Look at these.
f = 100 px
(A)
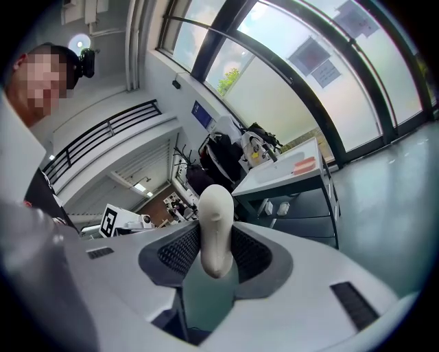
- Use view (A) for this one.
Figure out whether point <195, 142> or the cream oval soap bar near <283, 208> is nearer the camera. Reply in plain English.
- The cream oval soap bar near <283, 208>, it seems.
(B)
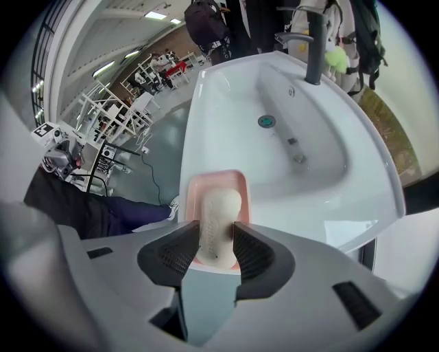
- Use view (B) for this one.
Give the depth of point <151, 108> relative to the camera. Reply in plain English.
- Maybe 3.05 meters.
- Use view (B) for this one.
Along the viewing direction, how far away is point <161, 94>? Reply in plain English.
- Roughly 3.57 meters from the viewpoint.
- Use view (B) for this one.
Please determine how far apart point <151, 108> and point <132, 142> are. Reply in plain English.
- I get 1.68 meters.
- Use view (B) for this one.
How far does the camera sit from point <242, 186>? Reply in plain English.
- Estimated at 0.13 meters.
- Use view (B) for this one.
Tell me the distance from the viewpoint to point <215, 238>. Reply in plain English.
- 0.10 meters from the camera.
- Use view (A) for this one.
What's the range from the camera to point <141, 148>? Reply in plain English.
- About 1.90 meters from the camera.
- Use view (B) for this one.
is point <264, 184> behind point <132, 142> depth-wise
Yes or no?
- No
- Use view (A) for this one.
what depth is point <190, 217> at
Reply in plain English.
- Looks like 4.40 meters.
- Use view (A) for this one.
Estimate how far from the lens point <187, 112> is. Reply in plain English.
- Estimated at 1.93 meters.
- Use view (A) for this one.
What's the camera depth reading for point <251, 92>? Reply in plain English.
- I'd estimate 1.27 meters.
